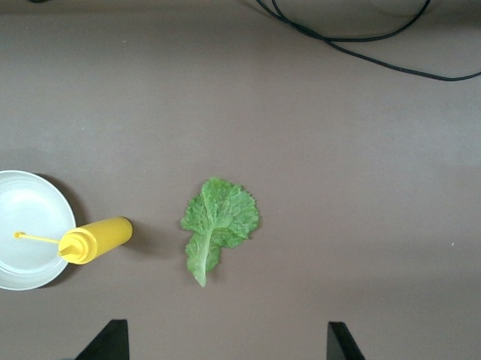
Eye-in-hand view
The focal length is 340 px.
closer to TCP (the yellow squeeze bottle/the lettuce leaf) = the yellow squeeze bottle
